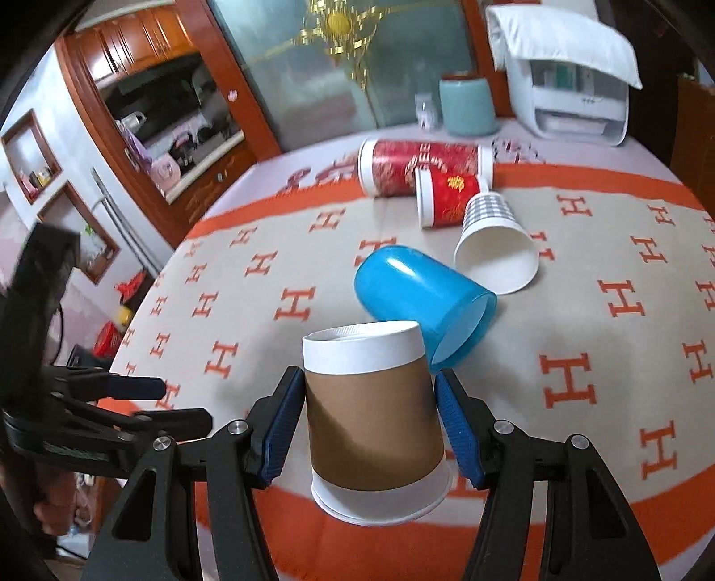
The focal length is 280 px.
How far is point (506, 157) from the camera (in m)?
0.382
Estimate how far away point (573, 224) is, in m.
0.255
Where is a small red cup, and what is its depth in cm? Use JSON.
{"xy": [447, 199], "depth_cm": 26.6}
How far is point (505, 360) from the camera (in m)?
0.199
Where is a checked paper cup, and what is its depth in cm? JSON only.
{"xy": [496, 242], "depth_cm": 21.2}
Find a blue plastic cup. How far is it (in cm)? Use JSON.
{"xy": [420, 300], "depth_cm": 18.6}
